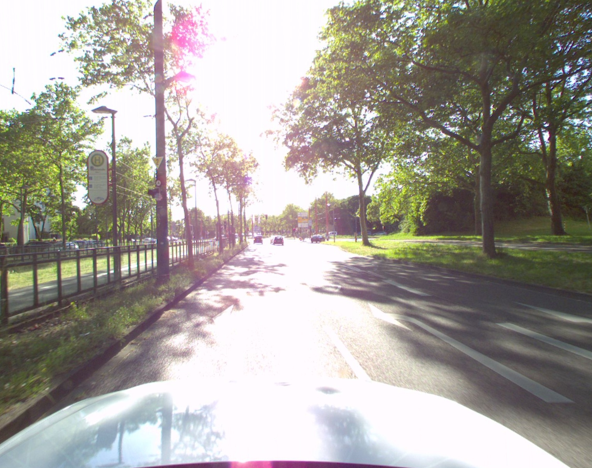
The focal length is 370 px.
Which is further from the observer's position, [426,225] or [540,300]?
[426,225]

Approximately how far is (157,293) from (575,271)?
11.6 metres

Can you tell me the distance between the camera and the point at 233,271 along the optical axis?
51.9 ft

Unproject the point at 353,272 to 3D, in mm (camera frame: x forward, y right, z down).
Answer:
(15360, 2204, 1521)

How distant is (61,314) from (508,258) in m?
15.5

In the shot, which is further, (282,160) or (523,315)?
(282,160)

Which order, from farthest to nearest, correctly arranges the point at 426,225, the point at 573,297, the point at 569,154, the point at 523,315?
the point at 426,225 > the point at 569,154 > the point at 573,297 > the point at 523,315

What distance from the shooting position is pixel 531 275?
11.5m

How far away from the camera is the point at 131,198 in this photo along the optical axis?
5636 cm

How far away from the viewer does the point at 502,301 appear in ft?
29.1

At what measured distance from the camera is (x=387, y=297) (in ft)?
30.5

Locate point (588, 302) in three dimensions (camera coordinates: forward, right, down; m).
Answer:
(8.86, 6.22, 1.44)

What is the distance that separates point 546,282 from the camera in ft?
34.9

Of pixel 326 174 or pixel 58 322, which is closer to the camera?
pixel 58 322

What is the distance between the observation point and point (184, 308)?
793cm

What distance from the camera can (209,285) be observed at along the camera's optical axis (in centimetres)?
1144

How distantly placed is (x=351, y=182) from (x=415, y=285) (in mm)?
31172

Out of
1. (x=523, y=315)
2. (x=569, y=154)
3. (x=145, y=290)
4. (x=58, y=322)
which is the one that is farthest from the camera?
(x=569, y=154)

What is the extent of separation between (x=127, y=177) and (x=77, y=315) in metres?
34.9

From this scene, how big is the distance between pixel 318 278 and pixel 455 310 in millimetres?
5688

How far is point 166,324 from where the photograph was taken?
646 cm

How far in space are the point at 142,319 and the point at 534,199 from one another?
142 ft

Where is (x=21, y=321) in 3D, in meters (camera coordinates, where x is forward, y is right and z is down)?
(4.99, -3.98, 1.24)
